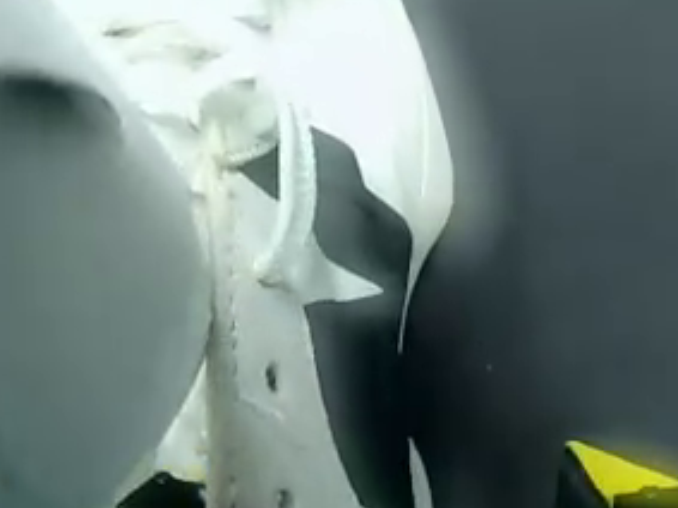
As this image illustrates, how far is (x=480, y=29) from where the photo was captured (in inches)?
6.21

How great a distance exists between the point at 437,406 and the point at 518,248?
0.191ft

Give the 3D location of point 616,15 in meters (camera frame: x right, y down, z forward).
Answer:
(0.098, -0.090, 0.151)

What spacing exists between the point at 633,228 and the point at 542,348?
2.05 inches

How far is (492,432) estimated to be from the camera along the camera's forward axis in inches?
6.13

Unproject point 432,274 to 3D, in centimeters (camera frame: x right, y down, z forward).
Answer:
(2.9, 0.6, 15.9)

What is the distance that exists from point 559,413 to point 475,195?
0.079 metres

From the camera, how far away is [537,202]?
15.5 cm

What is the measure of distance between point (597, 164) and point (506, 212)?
0.120 feet

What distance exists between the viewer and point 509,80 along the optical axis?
156 mm

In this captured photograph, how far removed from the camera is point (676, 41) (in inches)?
5.80

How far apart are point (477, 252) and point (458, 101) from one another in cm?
5.0

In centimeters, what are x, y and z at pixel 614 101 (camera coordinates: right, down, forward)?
(9.3, -5.4, 15.1)

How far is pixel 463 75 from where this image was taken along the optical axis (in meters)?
0.158

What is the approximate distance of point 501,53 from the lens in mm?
157

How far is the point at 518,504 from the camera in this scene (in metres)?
0.154

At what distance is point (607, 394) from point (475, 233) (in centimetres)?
7.2

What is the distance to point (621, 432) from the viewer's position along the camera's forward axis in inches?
5.87
